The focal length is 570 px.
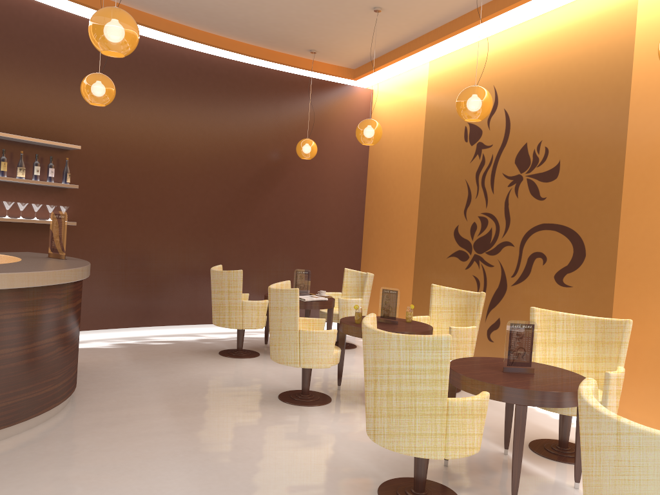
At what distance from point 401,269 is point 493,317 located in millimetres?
1961

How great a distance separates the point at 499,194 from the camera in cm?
628

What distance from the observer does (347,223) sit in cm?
897

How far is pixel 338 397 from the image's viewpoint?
17.1 ft

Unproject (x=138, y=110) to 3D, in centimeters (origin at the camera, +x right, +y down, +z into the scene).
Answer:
(-242, -173, 720)

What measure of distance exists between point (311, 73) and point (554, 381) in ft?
21.0

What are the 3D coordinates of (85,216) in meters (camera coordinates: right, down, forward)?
(-2.93, -0.37, 6.84)

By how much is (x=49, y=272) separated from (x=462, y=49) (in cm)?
540

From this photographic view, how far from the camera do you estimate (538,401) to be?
3242mm

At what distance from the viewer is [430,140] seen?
753cm

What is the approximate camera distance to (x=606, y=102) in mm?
5101

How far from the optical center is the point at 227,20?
7.02 metres

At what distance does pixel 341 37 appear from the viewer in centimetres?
734

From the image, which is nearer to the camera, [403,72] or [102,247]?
[102,247]

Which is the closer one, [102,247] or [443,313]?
[443,313]

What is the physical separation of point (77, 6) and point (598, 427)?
6907 mm

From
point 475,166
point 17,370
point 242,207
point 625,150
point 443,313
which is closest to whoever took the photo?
point 17,370

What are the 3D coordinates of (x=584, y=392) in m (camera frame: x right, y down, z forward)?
(0.89, 0.50, 1.99)

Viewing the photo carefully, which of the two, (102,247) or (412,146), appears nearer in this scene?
(102,247)

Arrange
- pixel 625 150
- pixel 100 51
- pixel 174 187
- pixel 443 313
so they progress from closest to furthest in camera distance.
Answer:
pixel 100 51 → pixel 625 150 → pixel 443 313 → pixel 174 187

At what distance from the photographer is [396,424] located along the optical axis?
3.02 meters

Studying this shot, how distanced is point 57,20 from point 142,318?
3.66 m

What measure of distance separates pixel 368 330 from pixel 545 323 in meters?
2.03
